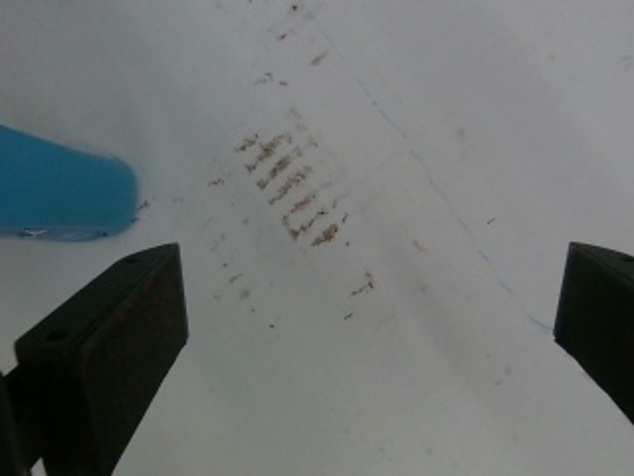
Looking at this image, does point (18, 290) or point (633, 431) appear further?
point (18, 290)

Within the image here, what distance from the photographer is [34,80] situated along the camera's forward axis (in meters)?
0.26

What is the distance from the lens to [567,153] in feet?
0.70

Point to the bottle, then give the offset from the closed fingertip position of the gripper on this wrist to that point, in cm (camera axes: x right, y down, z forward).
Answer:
(10, 183), offset (-11.9, -2.5, 4.1)

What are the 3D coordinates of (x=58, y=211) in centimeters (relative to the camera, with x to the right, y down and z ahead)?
(-10.7, -1.1, 18.1)

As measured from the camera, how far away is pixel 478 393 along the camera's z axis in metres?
0.22

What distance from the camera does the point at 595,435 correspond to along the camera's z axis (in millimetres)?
207

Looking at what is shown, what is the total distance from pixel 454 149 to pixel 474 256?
0.184 feet

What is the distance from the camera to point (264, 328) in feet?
0.77

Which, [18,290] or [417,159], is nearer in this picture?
[417,159]

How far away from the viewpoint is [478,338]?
217 millimetres

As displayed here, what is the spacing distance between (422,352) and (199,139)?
0.546 feet

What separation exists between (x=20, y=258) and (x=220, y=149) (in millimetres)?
137

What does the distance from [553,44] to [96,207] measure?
0.24 meters

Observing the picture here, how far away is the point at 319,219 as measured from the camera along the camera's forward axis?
0.755ft

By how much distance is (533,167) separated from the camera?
0.704 ft

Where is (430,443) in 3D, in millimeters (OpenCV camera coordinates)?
(59, 106, 219)
